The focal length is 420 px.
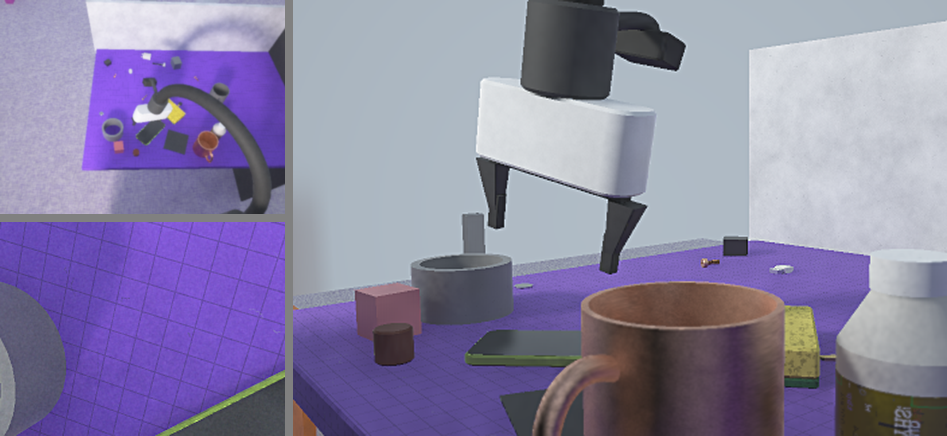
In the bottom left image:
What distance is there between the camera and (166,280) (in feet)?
0.740

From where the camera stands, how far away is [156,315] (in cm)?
23.0

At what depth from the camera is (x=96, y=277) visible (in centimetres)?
23.9

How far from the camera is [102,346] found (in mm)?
244

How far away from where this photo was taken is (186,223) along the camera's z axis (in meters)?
0.218

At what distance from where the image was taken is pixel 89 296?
0.242 metres

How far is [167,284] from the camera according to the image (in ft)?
0.741
